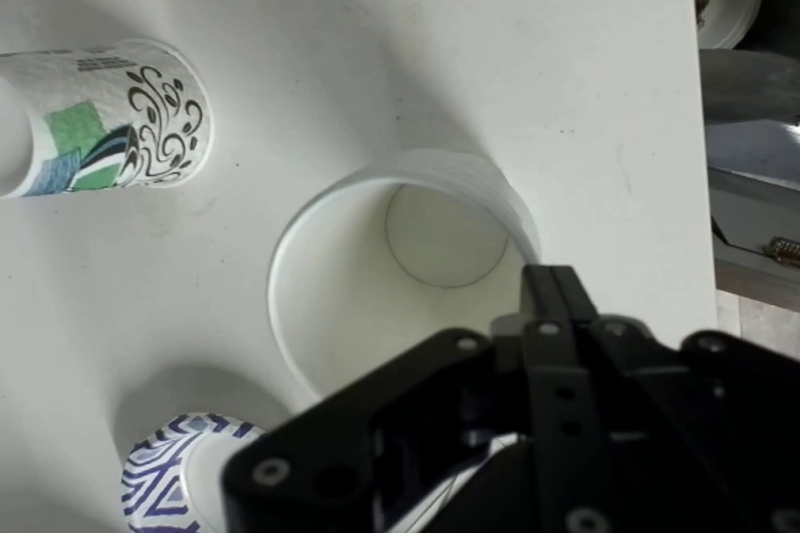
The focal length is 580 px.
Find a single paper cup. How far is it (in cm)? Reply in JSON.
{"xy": [100, 121], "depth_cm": 27.6}
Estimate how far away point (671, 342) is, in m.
0.338
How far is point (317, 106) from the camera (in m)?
0.336
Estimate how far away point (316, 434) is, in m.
0.093
